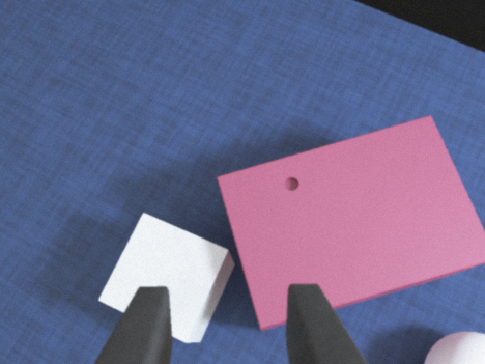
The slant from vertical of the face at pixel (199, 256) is 90 deg.
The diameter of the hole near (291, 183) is 7 mm.
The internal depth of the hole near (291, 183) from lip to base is 4 mm.
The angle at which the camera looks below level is 71 deg.
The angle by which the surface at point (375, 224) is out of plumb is 90 deg.
